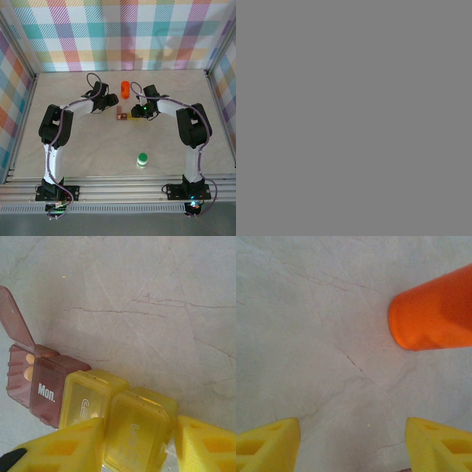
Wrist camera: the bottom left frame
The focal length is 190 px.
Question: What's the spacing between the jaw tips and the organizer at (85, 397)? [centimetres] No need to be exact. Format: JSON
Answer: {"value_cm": 3}

